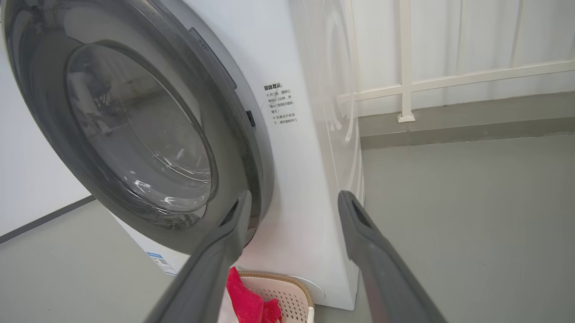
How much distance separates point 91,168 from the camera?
423 millimetres

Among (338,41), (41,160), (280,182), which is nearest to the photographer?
(280,182)

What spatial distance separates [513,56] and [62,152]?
137.8cm

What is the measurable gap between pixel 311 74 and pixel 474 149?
863 millimetres

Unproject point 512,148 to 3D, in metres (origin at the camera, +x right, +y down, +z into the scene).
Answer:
(0.795, -0.036, 0.738)

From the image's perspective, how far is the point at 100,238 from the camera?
97.8cm

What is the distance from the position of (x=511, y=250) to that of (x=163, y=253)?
844 mm

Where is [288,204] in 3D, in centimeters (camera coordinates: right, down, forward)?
(0.3, 6.7, 32.7)

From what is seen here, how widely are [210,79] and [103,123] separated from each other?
333 mm

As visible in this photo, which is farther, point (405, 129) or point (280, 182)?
point (405, 129)

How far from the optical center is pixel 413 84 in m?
0.899

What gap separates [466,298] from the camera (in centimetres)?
41.9

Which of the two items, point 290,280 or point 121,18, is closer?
point 121,18

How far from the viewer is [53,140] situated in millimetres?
384

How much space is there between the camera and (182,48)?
205mm

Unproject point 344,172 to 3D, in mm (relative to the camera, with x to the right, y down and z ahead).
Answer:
(103, 24, 391)

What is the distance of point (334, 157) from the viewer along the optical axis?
32.8 centimetres

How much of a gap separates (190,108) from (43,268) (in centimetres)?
127.7

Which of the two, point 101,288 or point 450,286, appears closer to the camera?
point 450,286

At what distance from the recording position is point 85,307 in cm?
66.4

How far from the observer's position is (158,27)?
0.658 feet

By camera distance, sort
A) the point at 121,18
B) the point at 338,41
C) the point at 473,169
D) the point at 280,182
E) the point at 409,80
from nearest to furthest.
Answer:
the point at 121,18 < the point at 280,182 < the point at 338,41 < the point at 473,169 < the point at 409,80

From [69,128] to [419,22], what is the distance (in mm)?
1110
